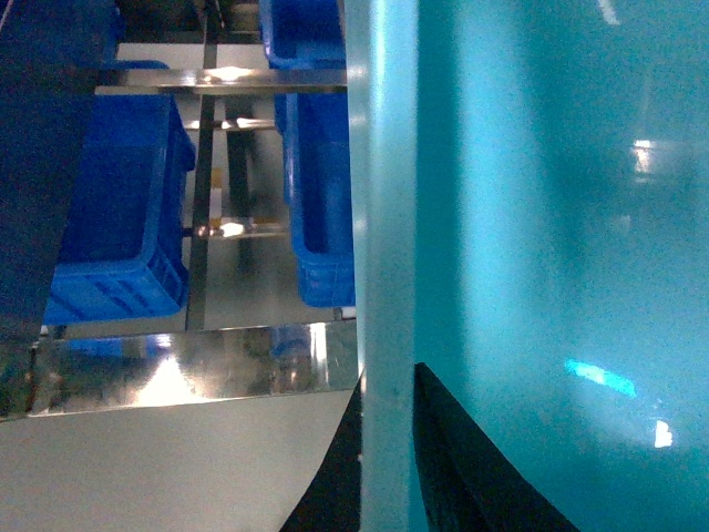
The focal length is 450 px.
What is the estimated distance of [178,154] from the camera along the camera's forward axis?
648 millimetres

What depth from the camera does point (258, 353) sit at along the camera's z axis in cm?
22.5

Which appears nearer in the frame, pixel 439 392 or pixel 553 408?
pixel 439 392

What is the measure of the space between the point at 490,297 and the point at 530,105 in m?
0.070

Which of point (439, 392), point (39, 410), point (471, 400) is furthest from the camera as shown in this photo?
point (39, 410)

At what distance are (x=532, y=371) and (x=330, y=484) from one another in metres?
0.102

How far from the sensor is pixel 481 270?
145 millimetres

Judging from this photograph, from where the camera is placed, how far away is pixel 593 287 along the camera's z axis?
0.487 feet

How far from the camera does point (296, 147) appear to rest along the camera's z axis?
60.0 centimetres

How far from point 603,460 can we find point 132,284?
20.08 inches

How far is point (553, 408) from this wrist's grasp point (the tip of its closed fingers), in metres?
0.077

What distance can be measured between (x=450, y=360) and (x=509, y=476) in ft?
0.251

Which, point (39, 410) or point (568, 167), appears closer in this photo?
point (568, 167)

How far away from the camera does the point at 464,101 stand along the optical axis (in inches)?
6.04

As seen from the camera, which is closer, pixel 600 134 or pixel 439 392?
pixel 439 392

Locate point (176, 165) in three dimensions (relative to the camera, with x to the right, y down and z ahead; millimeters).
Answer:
(-263, -155, 632)

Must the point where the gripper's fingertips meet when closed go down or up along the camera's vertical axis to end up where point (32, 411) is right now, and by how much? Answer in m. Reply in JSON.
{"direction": "down", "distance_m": 0.044}

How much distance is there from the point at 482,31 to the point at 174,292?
1.749ft

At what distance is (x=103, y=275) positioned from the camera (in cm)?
48.7

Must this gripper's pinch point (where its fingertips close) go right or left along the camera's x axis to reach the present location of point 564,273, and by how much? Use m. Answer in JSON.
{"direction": "right", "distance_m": 0.059}

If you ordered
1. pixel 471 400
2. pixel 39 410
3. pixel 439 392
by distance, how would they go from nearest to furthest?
pixel 439 392 < pixel 471 400 < pixel 39 410

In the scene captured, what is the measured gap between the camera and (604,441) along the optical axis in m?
0.148

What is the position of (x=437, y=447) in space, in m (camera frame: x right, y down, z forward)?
(0.013, 0.031, 0.078)

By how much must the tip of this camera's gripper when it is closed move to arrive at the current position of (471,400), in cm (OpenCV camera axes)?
(2.5, 1.7, 3.8)

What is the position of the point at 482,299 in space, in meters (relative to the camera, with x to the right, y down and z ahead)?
(0.039, 0.008, 0.144)

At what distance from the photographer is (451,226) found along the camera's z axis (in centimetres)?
14.8

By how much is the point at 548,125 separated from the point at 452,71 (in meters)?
0.039
